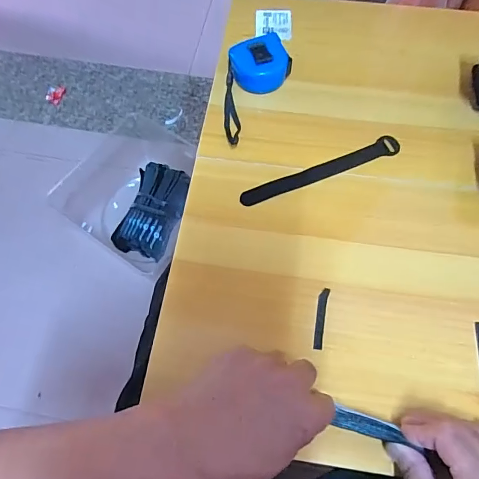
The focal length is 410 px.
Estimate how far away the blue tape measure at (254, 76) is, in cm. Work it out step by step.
Edges: (285, 49), (224, 129)
Physical size ≈ 12.4 cm
Size in the image = √((285 − 224)² + (129 − 49)²) = 101 px
Depth = focal length × physical size / size in the image = 410 × 12.4 / 101 = 50.3 cm
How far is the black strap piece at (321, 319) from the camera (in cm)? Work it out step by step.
Edges: (325, 288), (316, 350)
Physical size ≈ 6.1 cm
Size in the image = √((325 − 316)² + (350 − 288)²) = 63 px
Depth = focal length × physical size / size in the image = 410 × 6.1 / 63 = 39.7 cm
